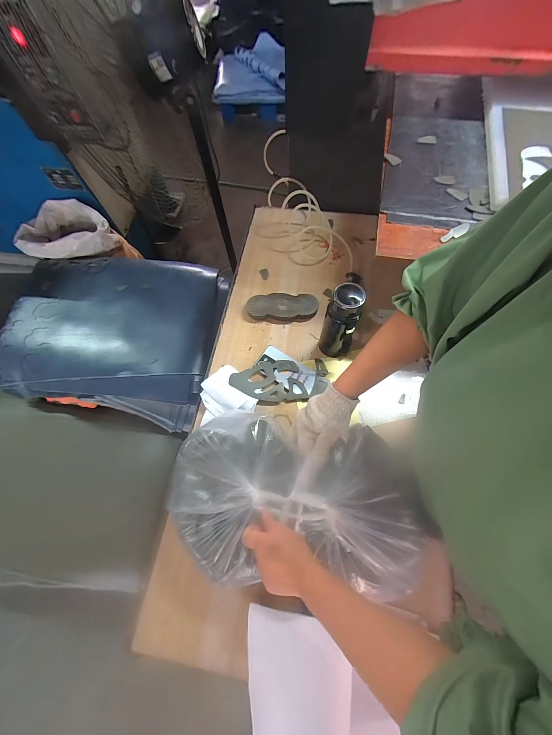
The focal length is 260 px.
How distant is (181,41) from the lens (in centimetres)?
65.3

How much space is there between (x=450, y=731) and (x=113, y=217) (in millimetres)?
1998

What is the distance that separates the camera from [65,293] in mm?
1116

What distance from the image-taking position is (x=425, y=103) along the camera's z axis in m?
0.705

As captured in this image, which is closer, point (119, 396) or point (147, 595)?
point (147, 595)

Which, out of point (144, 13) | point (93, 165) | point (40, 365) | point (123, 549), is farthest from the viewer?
point (93, 165)

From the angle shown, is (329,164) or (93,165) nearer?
(329,164)

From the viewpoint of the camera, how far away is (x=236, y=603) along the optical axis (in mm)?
538

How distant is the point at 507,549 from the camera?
20.9 centimetres

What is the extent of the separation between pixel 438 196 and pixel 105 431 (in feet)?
4.170

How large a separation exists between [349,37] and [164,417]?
3.820 ft

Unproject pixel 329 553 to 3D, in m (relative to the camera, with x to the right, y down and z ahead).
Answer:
(0.088, 0.304, 0.428)

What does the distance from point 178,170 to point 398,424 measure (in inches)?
51.22

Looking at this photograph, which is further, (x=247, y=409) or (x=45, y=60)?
(x=45, y=60)

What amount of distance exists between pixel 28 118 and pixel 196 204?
0.619 metres

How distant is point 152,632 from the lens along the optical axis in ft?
1.673

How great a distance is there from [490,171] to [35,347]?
4.980 ft

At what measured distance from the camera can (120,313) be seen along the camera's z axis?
1026 mm

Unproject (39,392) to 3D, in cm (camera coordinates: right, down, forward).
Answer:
(-91.4, 9.6, 101.2)

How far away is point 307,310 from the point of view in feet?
2.438

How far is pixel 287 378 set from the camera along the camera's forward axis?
0.680 m

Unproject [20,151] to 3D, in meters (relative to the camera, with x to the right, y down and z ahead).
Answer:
(-1.091, -0.924, 1.119)

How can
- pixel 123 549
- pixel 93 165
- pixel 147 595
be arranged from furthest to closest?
pixel 93 165
pixel 123 549
pixel 147 595
